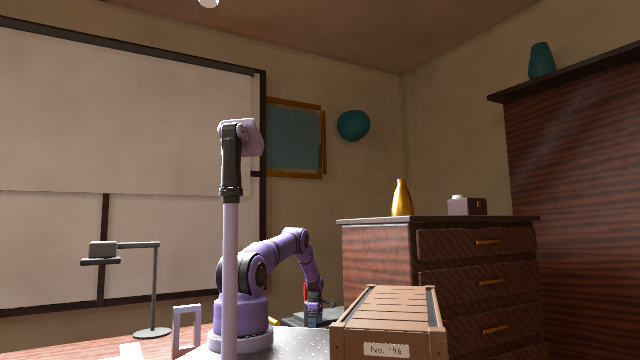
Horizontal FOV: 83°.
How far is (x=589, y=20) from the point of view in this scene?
2.52m

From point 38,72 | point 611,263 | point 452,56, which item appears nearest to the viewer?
point 611,263

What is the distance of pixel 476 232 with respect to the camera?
5.818ft

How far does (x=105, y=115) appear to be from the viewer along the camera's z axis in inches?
98.94

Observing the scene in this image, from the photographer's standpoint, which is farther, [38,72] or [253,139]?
[38,72]

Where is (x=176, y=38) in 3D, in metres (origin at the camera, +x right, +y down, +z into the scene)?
(-1.169, -1.152, 2.960)

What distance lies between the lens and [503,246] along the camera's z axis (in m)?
1.86

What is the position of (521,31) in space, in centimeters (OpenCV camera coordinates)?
(163.2, -120.3, 294.4)

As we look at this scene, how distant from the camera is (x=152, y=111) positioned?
266.8cm

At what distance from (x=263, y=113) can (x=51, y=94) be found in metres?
1.48

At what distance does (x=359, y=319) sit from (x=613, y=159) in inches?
87.30

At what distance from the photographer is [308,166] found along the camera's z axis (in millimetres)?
3356

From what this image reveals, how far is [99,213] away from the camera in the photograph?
2.45 metres

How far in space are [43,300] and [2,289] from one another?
0.718 feet

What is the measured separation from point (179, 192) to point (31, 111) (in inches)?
40.40

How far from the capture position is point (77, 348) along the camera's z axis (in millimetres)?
1663

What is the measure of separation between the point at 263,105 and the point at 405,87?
1787 millimetres

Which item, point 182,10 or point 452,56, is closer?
point 182,10

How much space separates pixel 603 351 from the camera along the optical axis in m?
2.15

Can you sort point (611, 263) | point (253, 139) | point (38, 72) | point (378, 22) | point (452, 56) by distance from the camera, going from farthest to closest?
point (452, 56) → point (378, 22) → point (38, 72) → point (611, 263) → point (253, 139)

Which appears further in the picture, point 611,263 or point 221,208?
point 221,208

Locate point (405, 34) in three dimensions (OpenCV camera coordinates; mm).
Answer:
(770, -1311, 3275)

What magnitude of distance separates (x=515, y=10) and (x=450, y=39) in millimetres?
576
